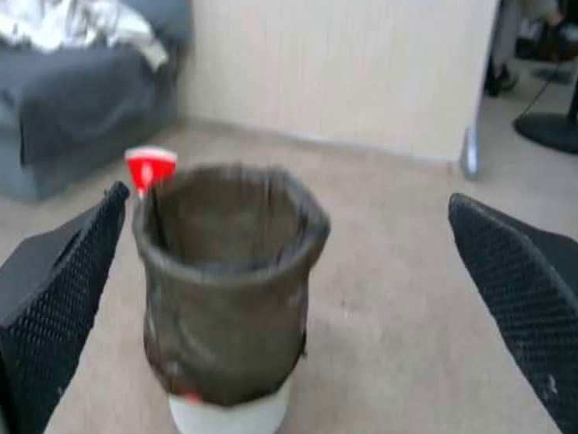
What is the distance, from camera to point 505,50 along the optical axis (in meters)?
2.359

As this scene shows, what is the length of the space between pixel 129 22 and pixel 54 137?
0.476 meters

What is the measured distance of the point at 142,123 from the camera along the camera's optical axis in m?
1.391

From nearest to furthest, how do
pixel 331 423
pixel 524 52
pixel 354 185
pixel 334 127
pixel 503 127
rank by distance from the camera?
pixel 331 423
pixel 354 185
pixel 334 127
pixel 503 127
pixel 524 52

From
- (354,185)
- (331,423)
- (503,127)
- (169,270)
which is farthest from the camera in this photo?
(503,127)

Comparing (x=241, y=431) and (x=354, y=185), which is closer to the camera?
(x=241, y=431)

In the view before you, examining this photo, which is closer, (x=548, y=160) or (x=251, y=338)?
(x=251, y=338)

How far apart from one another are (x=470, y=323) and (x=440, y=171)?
0.702m

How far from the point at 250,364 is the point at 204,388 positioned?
2.49 inches

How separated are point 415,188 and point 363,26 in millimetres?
491

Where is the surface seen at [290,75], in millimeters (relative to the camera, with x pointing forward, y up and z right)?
(1535, 427, 6)

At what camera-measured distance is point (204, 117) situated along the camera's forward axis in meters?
1.672

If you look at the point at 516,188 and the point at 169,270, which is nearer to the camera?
the point at 169,270

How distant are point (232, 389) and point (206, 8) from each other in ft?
4.387

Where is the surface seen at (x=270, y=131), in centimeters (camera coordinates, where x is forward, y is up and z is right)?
(162.7, 27.4, -8.0)

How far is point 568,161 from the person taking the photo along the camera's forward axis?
5.275ft

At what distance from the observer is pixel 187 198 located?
605 millimetres

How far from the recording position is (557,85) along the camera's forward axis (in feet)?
8.675

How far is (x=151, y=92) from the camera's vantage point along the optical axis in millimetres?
1364

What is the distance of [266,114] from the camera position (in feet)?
5.277

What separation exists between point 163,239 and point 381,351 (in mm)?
434

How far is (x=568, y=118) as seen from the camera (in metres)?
1.813

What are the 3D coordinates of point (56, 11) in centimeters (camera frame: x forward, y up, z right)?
(121.5, 51.9, -78.2)
